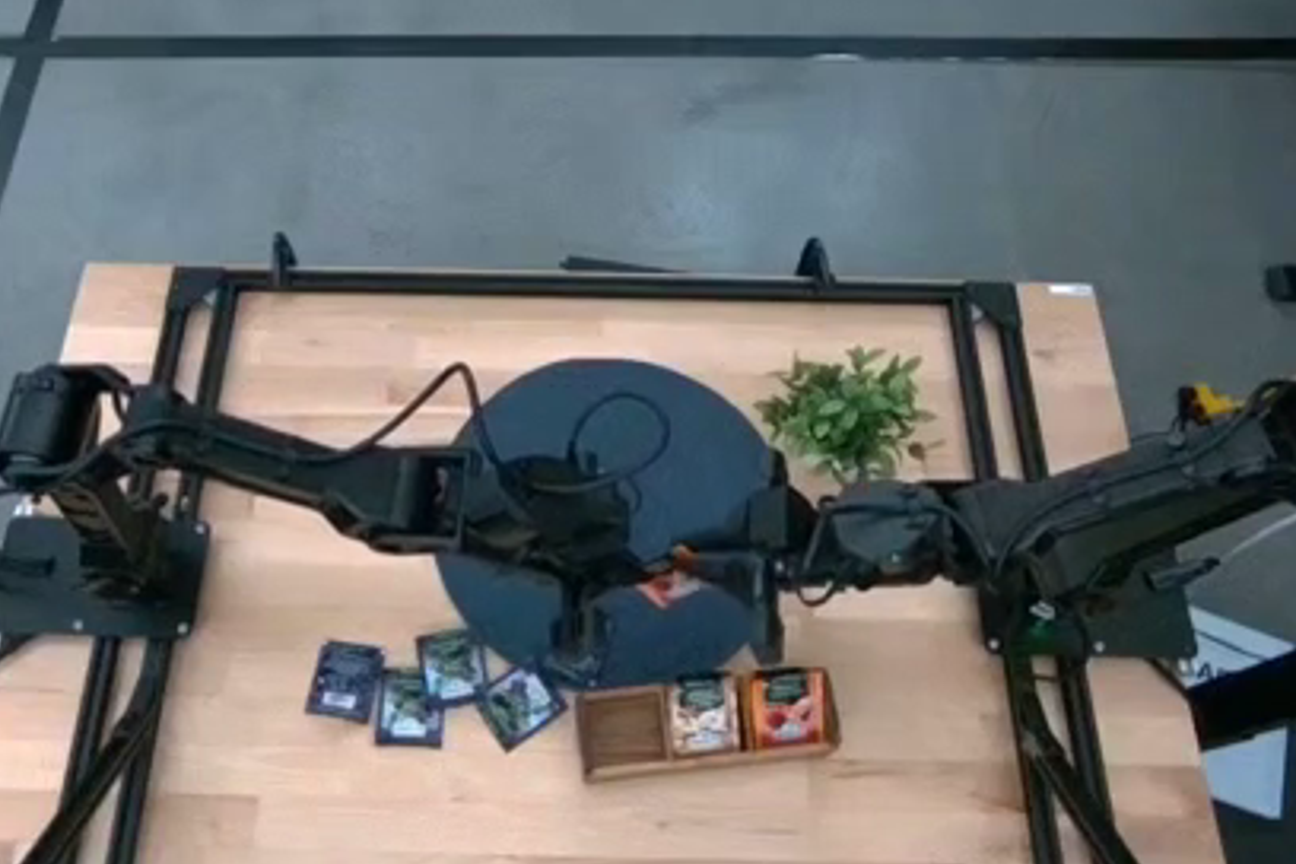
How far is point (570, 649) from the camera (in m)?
0.806
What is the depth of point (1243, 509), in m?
0.778
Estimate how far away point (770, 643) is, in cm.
79.0
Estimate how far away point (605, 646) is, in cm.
80.1
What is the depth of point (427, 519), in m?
0.761
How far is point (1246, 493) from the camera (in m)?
0.764
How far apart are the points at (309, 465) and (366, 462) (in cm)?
4.3
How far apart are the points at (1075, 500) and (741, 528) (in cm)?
25.6
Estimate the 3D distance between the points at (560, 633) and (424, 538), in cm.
14.8
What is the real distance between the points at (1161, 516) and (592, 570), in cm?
47.0
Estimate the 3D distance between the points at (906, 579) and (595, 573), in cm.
24.8
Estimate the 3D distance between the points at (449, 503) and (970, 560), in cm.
40.0
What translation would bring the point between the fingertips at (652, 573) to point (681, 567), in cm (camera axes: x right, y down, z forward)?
2.2, -1.0, -3.6
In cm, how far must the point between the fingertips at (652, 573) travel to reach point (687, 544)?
4.5
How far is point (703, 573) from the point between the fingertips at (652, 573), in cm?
6.4
